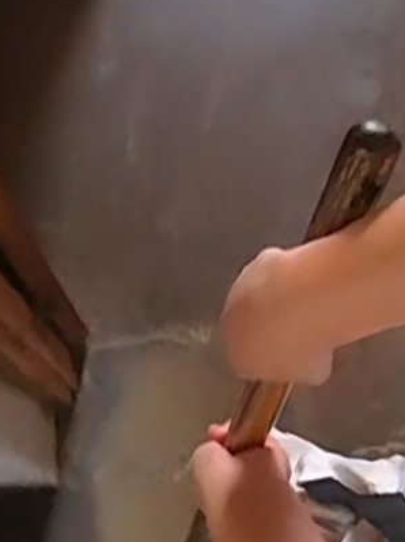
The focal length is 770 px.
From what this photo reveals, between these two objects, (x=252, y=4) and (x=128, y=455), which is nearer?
(x=128, y=455)

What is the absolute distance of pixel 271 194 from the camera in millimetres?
1651

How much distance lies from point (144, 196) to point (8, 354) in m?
0.671

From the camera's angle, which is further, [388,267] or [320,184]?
[320,184]

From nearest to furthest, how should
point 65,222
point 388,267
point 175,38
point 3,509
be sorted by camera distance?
point 388,267 < point 3,509 < point 65,222 < point 175,38

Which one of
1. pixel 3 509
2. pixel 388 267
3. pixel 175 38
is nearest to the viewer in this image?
pixel 388 267

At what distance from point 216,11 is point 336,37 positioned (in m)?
0.278

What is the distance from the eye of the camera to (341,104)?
5.559 feet

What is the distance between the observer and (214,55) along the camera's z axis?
5.322ft

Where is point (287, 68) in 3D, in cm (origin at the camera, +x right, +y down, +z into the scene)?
(18.8, -44.6, 166.7)

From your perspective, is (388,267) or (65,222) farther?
(65,222)

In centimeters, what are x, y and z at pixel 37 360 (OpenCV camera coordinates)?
(-21.8, 11.4, 103.2)

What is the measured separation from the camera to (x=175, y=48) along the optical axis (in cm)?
158.9

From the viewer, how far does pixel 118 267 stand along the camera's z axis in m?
1.466

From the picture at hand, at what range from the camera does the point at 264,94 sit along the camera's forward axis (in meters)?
1.653

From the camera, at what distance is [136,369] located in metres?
1.382

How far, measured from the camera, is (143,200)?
60.25 inches

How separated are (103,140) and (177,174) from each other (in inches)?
6.70

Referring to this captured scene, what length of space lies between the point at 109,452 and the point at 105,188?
0.482m

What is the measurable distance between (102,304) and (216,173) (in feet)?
1.266

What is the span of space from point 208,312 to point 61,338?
352mm

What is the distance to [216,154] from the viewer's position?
5.304 feet

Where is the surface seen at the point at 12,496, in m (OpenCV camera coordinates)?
(-0.305, 0.354, 1.286)
